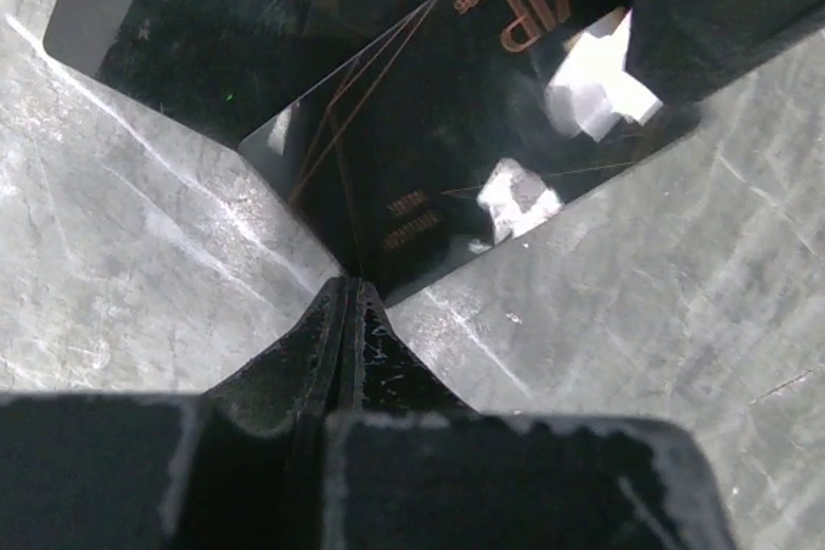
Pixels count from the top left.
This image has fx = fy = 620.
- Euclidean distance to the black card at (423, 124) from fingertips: 4 cm.
